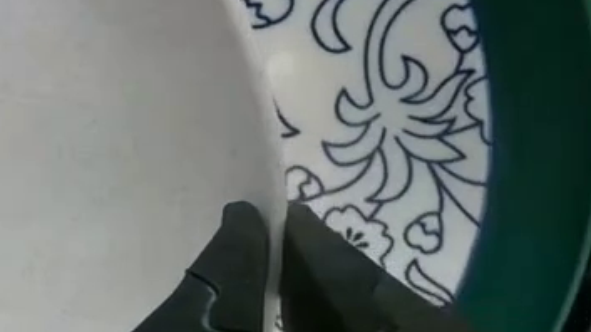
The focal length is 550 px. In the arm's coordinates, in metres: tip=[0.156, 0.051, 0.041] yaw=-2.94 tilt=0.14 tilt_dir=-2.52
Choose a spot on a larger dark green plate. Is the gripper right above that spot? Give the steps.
Larger dark green plate: at (533, 57)
Going straight down, the gripper lands at: (259, 167)
Error right in the picture: about 0.072 m
Error up in the picture: about 0.027 m
Picture right, in the arm's axes = (cos(yaw), sin(yaw)) = (cos(-2.94), sin(-2.94)) = (-0.980, -0.200)
Picture up, in the arm's axes = (-sin(yaw), cos(yaw)) = (0.200, -0.980)
Move = error right * picture right + error up * picture up = 0.072 * (-0.980, -0.200) + 0.027 * (0.200, -0.980) = (-0.065, -0.041) m
Target = tip + move = (0.156, 0.051) + (-0.065, -0.041) = (0.091, 0.010) m
Distance to move = sqrt((-0.065)^2 + (-0.041)^2) = 0.077 m
Lined up (within 0.02 m)? 0.077 >= 0.02, so no
